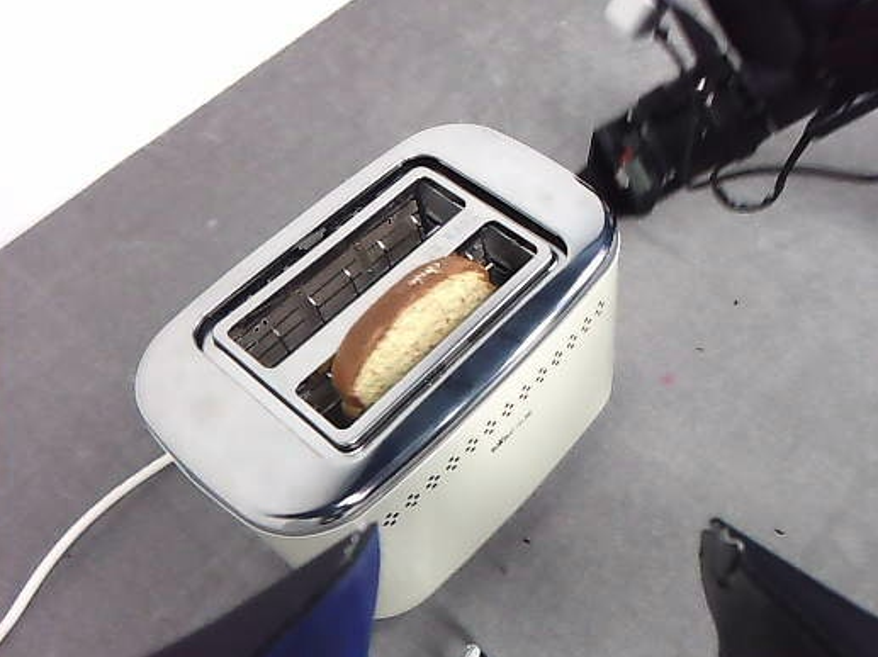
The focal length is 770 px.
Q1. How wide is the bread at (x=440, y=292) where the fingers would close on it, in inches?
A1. 1.4 in.

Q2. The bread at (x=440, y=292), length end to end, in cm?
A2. 9.4 cm.

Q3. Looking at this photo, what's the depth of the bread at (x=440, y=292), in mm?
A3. 385 mm.

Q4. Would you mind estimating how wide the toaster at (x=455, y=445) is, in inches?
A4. 9.9 in.

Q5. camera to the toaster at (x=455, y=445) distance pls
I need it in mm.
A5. 378 mm.

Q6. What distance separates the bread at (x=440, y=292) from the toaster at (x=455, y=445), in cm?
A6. 7.7 cm.

